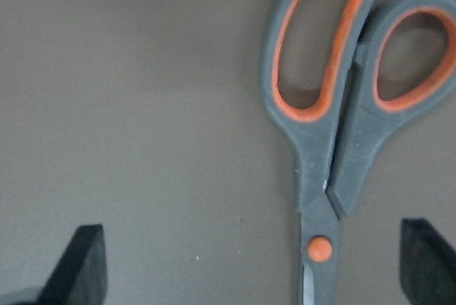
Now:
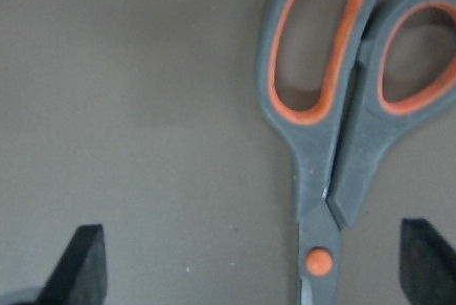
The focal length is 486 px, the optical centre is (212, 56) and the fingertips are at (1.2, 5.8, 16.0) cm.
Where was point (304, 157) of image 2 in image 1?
[306, 152]
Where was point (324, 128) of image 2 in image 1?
[324, 125]
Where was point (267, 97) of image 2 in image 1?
[270, 97]
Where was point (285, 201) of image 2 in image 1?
[288, 192]
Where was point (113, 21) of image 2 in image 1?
[126, 27]
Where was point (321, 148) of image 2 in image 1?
[321, 143]
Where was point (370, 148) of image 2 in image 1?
[367, 142]
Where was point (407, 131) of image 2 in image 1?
[400, 127]
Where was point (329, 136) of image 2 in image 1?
[329, 132]
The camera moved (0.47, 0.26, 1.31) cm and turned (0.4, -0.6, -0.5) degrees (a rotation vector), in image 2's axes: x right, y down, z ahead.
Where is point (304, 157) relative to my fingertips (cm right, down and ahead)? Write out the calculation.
In image 1: (306, 152)
Lens distortion: small
Without the rotation = (306, 152) rotated by (-0.4, 0.6, 0.5) degrees = (311, 157)
Parallax in x = 311 - 304 = 7 px, too small to triangulate
Depth ≈ 17.6 cm
Right of the camera = (x - centre x) × depth / focal length = (304 - 212) × 17.6 / 486 = 3.3 cm
Down from the camera = (y - centre y) × depth / focal length = (157 - 56) × 17.6 / 486 = 3.7 cm
Offset = (right, down, depth) - fingertips = (3.3, 3.7, 17.6) - (1.2, 5.8, 16.0) = (2.1, -2.1, 1.6) cm
Is that point where the fingertips would close? no
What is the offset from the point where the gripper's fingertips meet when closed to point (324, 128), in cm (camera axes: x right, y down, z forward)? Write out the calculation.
In image 1: (324, 125)
Lens distortion: small
Without the rotation = (324, 125) rotated by (-0.4, 0.6, 0.5) degrees = (329, 130)
Parallax in x = 329 - 324 = 5 px, too small to triangulate
Depth ≈ 17.4 cm
Right of the camera = (x - centre x) × depth / focal length = (324 - 212) × 17.4 / 486 = 4.0 cm
Down from the camera = (y - centre y) × depth / focal length = (128 - 56) × 17.4 / 486 = 2.6 cm
Offset = (right, down, depth) - fingertips = (4.0, 2.6, 17.4) - (1.2, 5.8, 16.0) = (2.8, -3.2, 1.4) cm
Is that point where the fingertips would close? no
